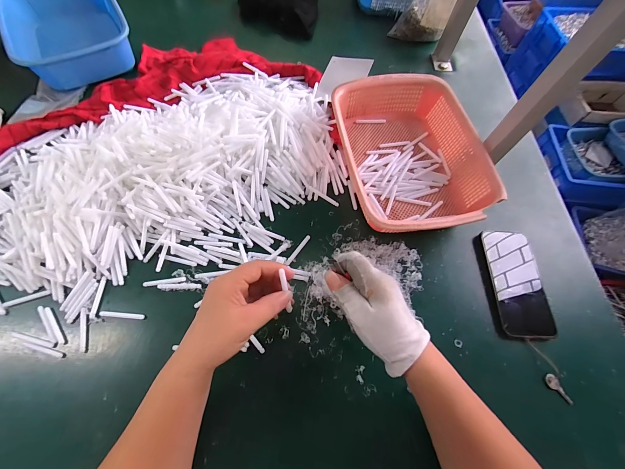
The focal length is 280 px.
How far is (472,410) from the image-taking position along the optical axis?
272 millimetres

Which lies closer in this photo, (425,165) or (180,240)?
(180,240)

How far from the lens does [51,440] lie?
318mm

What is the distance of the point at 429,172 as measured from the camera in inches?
19.45

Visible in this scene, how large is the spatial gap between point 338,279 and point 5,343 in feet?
1.426

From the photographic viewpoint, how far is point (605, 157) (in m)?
1.051

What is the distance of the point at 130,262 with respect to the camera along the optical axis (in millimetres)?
409

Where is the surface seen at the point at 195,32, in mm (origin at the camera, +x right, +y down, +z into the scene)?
(-366, -630, 867)

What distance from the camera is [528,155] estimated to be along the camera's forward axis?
525mm

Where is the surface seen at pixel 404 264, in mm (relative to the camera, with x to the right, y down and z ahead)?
(140, 46, 425)

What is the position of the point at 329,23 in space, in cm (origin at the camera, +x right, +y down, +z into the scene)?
(4.2, -53.3, 70.3)

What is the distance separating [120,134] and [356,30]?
0.600m

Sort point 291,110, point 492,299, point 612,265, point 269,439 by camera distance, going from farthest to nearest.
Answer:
point 612,265
point 291,110
point 492,299
point 269,439

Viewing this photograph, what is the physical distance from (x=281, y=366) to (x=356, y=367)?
0.320ft

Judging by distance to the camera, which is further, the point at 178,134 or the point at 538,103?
the point at 178,134

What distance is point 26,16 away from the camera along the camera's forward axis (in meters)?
0.583

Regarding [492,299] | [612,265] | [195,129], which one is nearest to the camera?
[492,299]

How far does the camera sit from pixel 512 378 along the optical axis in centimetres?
36.9

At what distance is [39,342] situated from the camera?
0.360 m

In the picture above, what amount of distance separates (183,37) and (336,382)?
1.038m

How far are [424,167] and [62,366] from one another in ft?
2.003

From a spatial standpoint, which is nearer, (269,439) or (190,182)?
(269,439)

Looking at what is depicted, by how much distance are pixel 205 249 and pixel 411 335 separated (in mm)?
310
